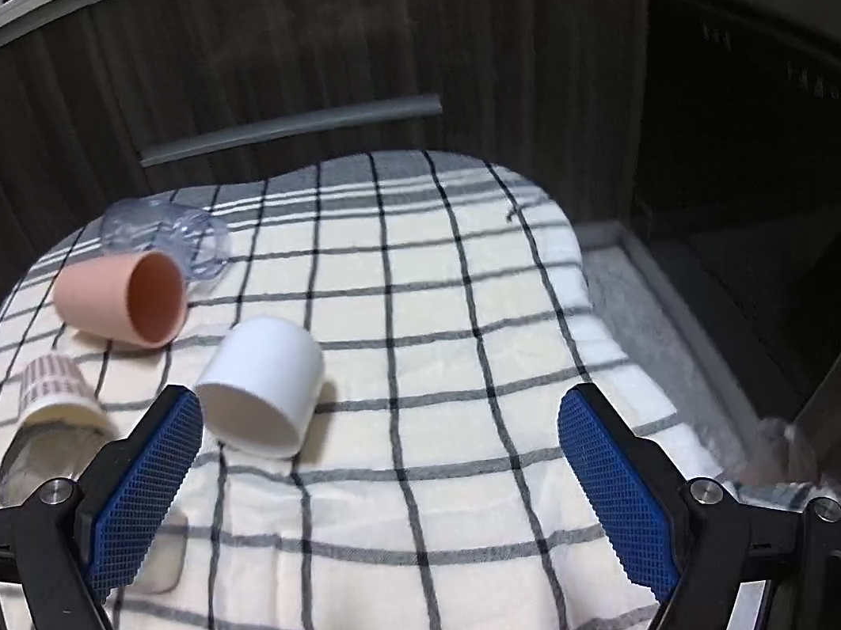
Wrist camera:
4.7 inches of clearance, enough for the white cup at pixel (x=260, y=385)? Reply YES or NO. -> YES
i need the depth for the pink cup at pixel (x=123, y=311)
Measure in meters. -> roughly 0.310 meters
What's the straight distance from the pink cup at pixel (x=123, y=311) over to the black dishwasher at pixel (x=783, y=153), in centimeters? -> roughly 74.7 centimeters
